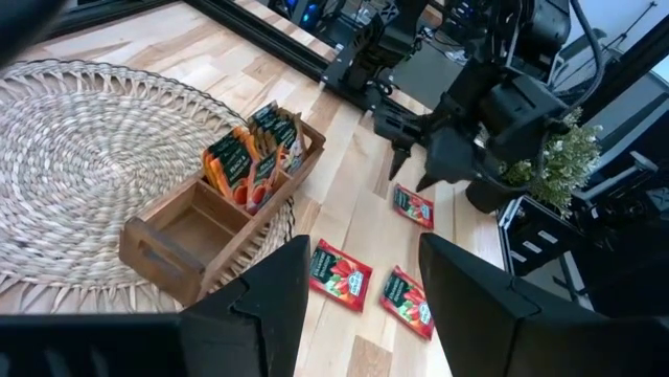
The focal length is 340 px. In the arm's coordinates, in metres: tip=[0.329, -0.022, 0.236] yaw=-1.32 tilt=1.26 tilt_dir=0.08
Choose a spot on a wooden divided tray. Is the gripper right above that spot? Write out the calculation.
Wooden divided tray: pixel (186, 235)
Where the gripper would land: below the picture
Offset right in the picture ≈ -0.064 m
Offset up in the picture ≈ 0.151 m
Picture right, in the arm's axes = (cos(yaw), sin(yaw)) = (cos(-1.32), sin(-1.32)) = (0.248, -0.969)
Picture up, in the arm's axes = (-sin(yaw), cos(yaw)) = (0.969, 0.248)
Move = offset right × picture right + offset up × picture up = -0.064 × (0.248, -0.969) + 0.151 × (0.969, 0.248) = (0.130, 0.099) m
Goal = tip + move = (0.329, -0.022) + (0.130, 0.099) = (0.459, 0.077) m
Length of the move = √(0.130² + 0.099²) = 0.163 m
Lined up (within 0.02 m)? 0.163 ≥ 0.02, so no
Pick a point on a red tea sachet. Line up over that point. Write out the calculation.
Red tea sachet: pixel (340, 275)
Where the gripper would land: below the picture
Offset right in the picture ≈ 0.107 m
Offset up in the picture ≈ 0.164 m
Picture right, in the arm's axes = (cos(yaw), sin(yaw)) = (cos(-1.32), sin(-1.32)) = (0.248, -0.969)
Picture up, in the arm's axes = (-sin(yaw), cos(yaw)) = (0.969, 0.248)
Move = offset right × picture right + offset up × picture up = 0.107 × (0.248, -0.969) + 0.164 × (0.969, 0.248) = (0.185, -0.063) m
Goal = tip + move = (0.329, -0.022) + (0.185, -0.063) = (0.514, -0.085) m
Length of the move = √(0.185² + (-0.063)²) = 0.195 m
Lined up before moving (within 0.02 m)? 0.195 ≥ 0.02, so no
